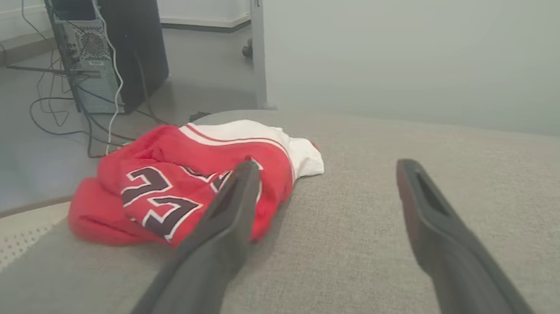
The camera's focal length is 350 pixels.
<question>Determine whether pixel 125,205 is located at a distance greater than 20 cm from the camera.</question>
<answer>yes</answer>
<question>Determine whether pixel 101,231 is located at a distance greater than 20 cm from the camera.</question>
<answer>yes</answer>
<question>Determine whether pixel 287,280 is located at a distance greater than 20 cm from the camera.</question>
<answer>yes</answer>
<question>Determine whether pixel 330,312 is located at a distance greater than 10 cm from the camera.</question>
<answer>yes</answer>
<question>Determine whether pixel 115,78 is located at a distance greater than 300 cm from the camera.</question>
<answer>no</answer>
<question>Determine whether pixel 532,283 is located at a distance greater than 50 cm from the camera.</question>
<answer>no</answer>
